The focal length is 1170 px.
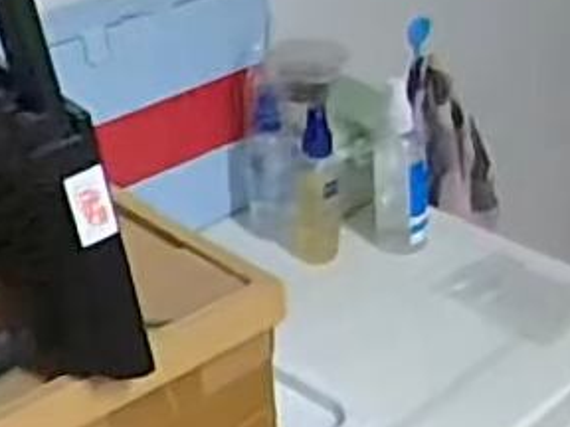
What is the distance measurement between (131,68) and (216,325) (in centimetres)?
35.9

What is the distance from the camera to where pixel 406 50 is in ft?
3.663

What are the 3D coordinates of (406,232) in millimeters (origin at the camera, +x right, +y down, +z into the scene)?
(89, 14, 857)

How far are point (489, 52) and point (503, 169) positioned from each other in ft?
0.542

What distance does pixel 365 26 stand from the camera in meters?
1.146

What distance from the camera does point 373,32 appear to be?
3.737 feet

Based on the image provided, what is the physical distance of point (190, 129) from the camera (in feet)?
2.793

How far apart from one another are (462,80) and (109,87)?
1028 mm

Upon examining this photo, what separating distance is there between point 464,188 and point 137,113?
42.1 cm

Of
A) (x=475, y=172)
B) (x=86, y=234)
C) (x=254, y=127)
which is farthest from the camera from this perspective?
(x=475, y=172)

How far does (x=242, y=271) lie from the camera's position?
504mm

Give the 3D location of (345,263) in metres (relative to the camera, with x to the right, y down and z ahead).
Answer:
(0.045, 0.038, 0.883)

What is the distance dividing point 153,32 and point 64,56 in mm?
66

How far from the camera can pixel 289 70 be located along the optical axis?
85.6 centimetres

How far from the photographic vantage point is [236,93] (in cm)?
85.1

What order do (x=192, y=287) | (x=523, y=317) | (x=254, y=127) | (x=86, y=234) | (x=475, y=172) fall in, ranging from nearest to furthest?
(x=86, y=234), (x=192, y=287), (x=523, y=317), (x=254, y=127), (x=475, y=172)

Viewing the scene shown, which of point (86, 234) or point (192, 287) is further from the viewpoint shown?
point (192, 287)

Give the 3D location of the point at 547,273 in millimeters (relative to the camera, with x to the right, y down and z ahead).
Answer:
(175, 40, 783)

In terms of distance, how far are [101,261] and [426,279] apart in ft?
1.519

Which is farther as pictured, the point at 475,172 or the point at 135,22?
the point at 475,172

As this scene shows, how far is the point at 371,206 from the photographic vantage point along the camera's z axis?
34.93 inches

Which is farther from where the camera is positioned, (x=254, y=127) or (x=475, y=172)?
(x=475, y=172)

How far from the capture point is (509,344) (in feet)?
2.607
